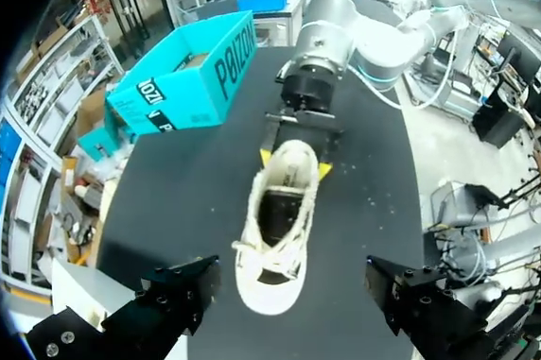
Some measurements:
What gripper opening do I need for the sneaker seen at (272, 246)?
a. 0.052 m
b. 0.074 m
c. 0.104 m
b
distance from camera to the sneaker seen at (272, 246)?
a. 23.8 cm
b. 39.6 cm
a
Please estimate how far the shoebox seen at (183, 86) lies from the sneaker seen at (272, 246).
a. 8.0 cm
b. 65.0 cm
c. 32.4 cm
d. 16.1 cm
c
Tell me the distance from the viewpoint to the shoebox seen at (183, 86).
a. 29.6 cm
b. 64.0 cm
a
